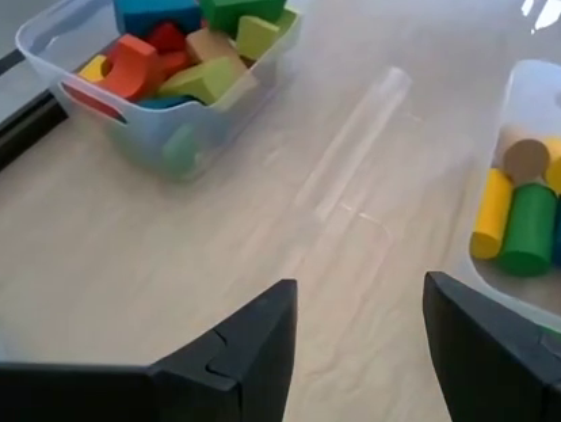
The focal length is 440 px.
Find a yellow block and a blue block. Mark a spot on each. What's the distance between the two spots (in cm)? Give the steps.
Yellow block: pixel (487, 238), depth: about 28.7 cm
Blue block: pixel (144, 8), depth: about 32.6 cm
Offset in the image plane: about 29.4 cm
Depth offset = 32.6 - 28.7 = 3.9 cm
Straight-line distance = sqrt(offset in the image plane^2 + depth offset^2) = sqrt(29.4^2 + 3.9^2) = 29.7 cm
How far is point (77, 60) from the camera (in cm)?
34.1
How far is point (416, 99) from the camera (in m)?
0.399
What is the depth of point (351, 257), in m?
0.309
